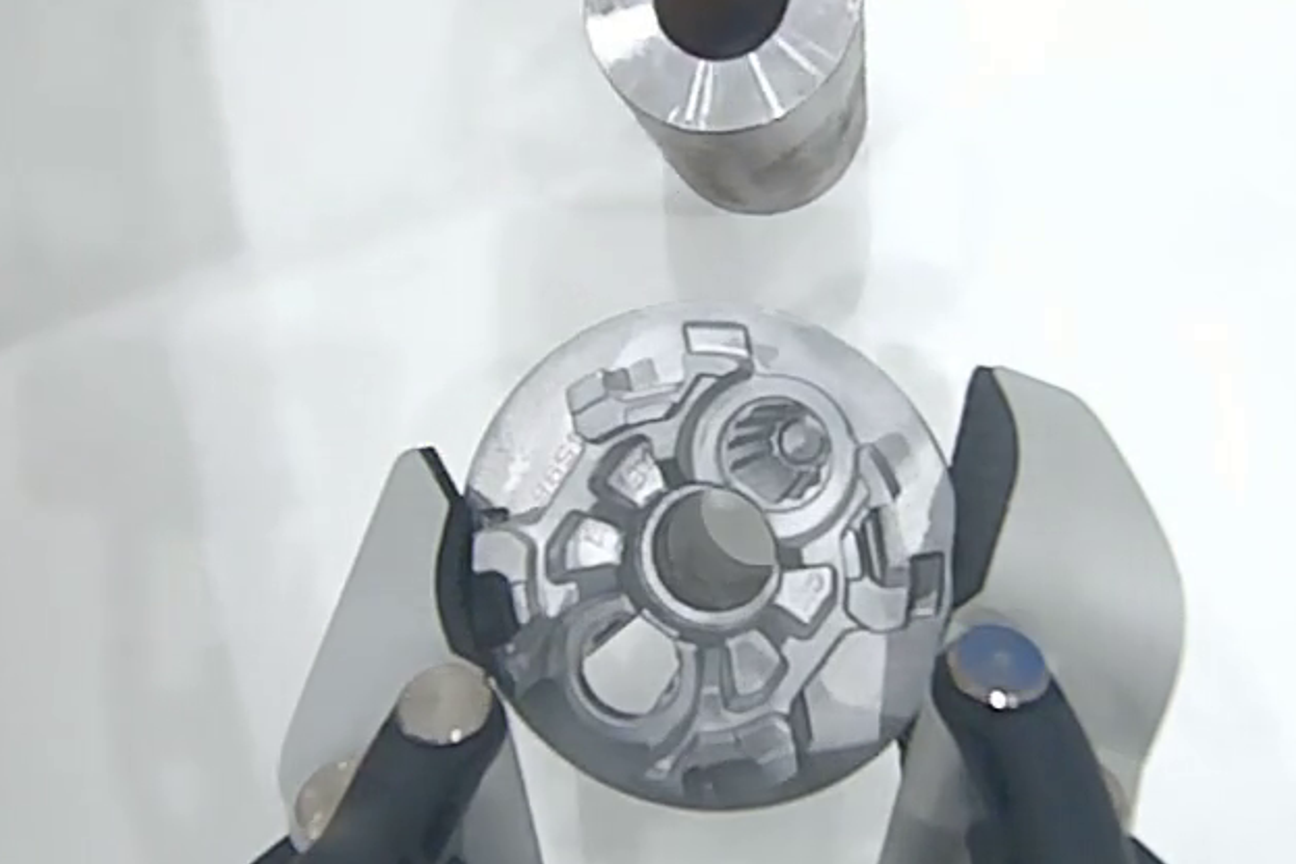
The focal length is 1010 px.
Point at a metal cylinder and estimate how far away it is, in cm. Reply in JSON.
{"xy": [727, 40], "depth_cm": 13.6}
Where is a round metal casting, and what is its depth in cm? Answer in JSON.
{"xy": [700, 599], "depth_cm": 10.8}
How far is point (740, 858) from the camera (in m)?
0.190
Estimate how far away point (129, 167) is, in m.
0.205
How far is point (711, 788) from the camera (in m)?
0.108
